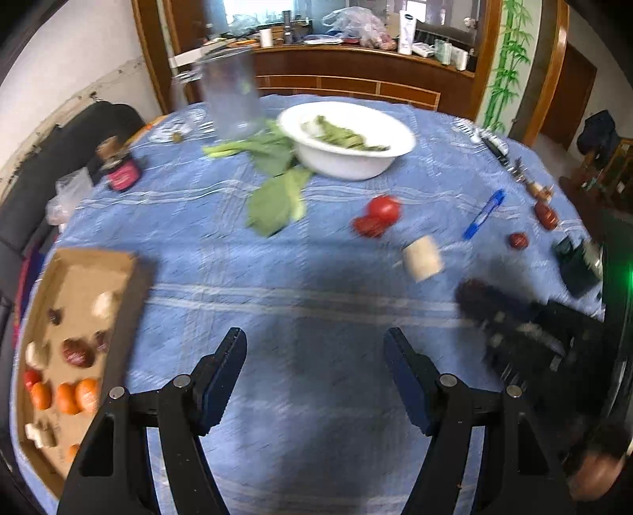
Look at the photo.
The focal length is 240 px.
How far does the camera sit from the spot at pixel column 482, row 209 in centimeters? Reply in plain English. Around 23.8 cm.
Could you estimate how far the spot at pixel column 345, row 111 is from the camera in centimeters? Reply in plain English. 27.6 cm or so.
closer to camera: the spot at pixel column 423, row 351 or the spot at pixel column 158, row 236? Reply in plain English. Closer: the spot at pixel column 423, row 351
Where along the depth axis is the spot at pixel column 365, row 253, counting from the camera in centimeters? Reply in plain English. Somewhere near 20.8 cm.
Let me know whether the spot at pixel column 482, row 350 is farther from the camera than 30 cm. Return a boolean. False
